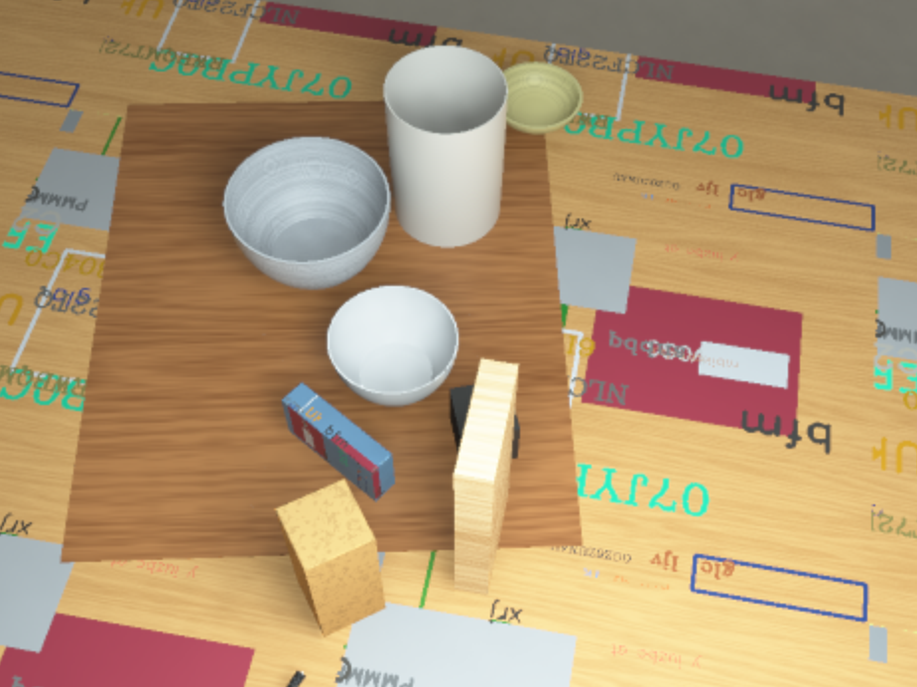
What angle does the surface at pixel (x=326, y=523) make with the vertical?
about 90°
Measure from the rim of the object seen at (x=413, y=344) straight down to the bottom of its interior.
about 0.046 m
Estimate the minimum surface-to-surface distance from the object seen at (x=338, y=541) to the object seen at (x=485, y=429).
about 0.049 m
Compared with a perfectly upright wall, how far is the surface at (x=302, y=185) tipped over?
about 27°
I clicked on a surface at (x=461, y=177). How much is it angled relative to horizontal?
about 89°
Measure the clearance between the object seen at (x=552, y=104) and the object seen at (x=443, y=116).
about 0.047 m
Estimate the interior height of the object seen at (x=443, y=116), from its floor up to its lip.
about 0.127 m
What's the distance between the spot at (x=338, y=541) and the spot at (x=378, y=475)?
about 0.120 m
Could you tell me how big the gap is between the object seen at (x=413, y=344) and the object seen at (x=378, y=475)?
about 0.021 m
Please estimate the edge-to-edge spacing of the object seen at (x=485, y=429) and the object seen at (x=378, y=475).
about 0.059 m
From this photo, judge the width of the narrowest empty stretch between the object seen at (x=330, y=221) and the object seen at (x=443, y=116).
about 0.010 m
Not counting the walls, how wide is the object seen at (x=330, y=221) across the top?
about 0.123 m
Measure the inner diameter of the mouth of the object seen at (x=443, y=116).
about 0.090 m
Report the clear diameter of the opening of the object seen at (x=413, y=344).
about 0.093 m
